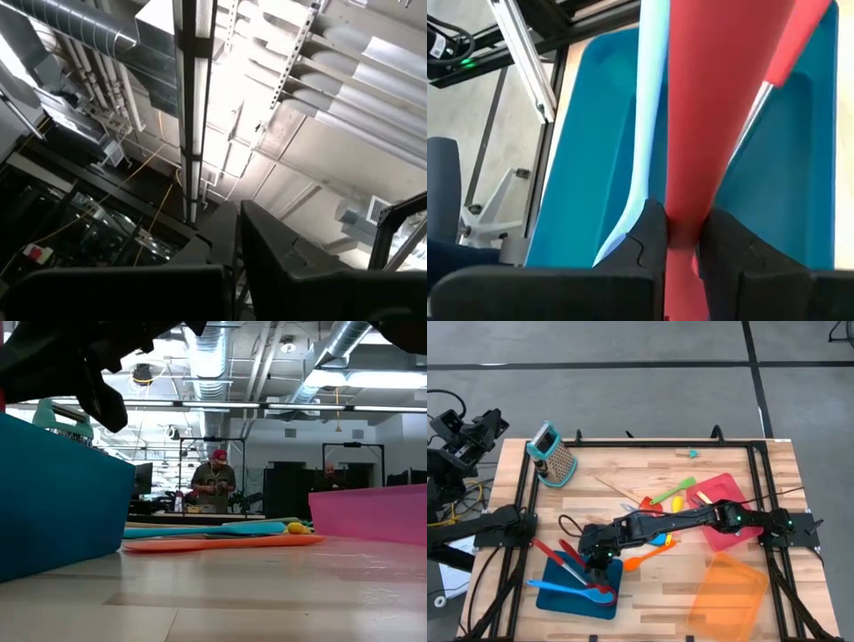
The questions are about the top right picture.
Measured from the camera, is the spot at x=520, y=36 farther than the spot at x=746, y=176? Reply YES or NO.
Answer: YES
Measured from the camera, is the spot at x=696, y=231 farther than the blue tray at pixel x=798, y=205? Reply YES or NO.
Answer: NO
Measured from the camera, is the spot at x=628, y=98 farther than the spot at x=480, y=83? Reply YES or NO.
Answer: NO
